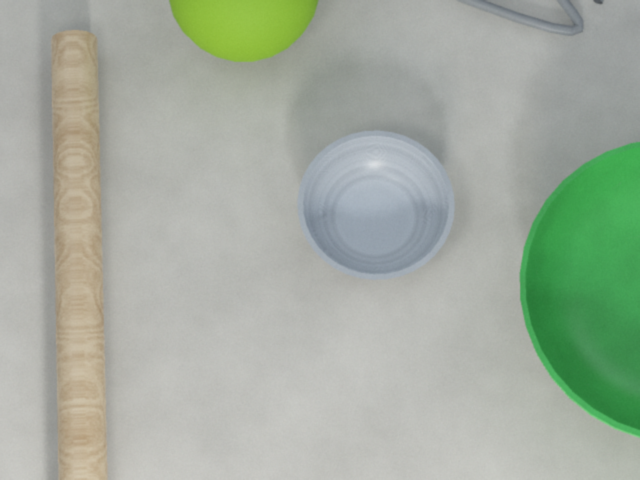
Distance (point [372, 225], the bowl at [376, 205]) = 11 millimetres
lens-to-bowl at [376, 205] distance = 1199 millimetres
3D distance between point [557, 427] and point [465, 52] = 214 millimetres
straight-line distance point [481, 151] to point [193, 37] = 167 millimetres
depth of point [481, 151] = 1213 millimetres
point [251, 299] camera depth = 1187 millimetres
depth to point [372, 225] = 1196 millimetres
